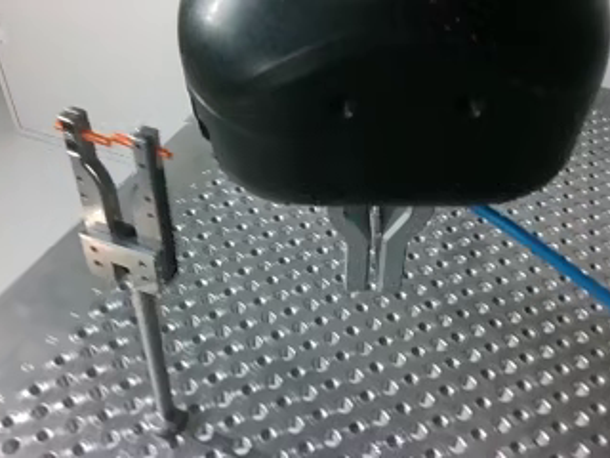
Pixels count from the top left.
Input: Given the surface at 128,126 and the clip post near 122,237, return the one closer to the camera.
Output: Looks like the clip post near 122,237.
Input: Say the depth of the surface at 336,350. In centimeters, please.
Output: That's 33.3 cm.
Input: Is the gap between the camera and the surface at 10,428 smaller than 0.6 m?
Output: yes
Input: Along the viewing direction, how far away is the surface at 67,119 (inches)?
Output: Its depth is about 7.3 in.
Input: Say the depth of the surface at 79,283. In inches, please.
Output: 14.3 in or so.
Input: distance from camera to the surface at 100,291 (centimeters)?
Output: That's 36.0 cm.
